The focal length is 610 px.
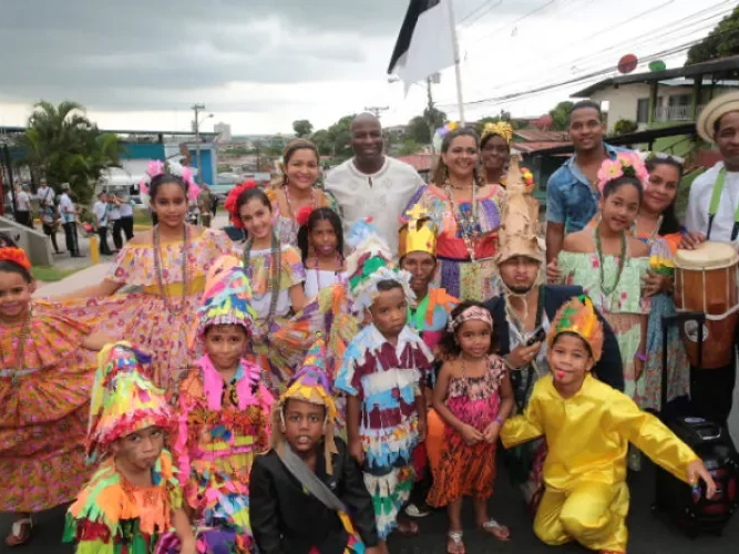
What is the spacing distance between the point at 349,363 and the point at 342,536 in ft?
2.89

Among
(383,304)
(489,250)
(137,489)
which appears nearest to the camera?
(137,489)

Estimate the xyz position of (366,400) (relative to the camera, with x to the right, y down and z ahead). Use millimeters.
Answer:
(-18, 679, 3379)

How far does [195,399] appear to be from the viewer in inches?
125

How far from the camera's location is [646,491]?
4.12 metres

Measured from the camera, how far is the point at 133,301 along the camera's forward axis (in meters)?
3.95

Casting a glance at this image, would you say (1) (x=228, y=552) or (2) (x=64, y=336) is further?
(2) (x=64, y=336)

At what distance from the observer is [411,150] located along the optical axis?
185 ft

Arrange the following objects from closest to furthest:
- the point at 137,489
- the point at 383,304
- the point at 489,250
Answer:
the point at 137,489, the point at 383,304, the point at 489,250

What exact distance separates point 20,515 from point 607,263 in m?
3.96

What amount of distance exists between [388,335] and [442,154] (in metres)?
1.78

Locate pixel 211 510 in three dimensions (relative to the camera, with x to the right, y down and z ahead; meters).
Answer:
(-0.79, 1.16, 3.06)

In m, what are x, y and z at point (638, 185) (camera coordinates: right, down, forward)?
(1.70, -0.58, 3.86)

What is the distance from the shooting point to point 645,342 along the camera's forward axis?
396 cm

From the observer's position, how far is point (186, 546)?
2852 mm

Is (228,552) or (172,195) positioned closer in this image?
(228,552)

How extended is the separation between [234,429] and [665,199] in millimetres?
3100

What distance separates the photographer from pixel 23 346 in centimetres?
359

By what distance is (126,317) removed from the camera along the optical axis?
3.90 metres

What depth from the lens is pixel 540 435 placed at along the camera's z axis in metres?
3.65

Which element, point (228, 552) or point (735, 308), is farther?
point (735, 308)

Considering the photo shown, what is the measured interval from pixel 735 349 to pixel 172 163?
3.78m

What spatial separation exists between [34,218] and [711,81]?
26464 mm
